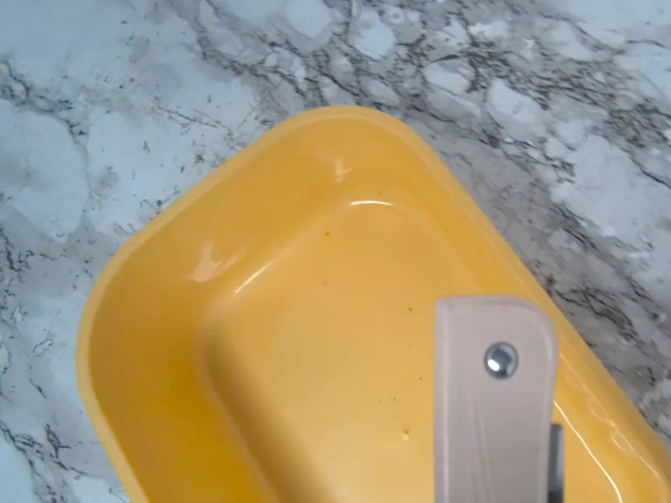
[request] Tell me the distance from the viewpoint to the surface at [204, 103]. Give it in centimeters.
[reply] 34
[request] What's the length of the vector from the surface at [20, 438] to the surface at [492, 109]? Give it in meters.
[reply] 0.29
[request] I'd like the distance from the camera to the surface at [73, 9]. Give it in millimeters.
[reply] 386
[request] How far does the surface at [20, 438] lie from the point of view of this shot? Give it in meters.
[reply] 0.32
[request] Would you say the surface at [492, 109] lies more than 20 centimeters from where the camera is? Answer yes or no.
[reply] yes
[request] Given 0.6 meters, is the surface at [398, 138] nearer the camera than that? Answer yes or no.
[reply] yes
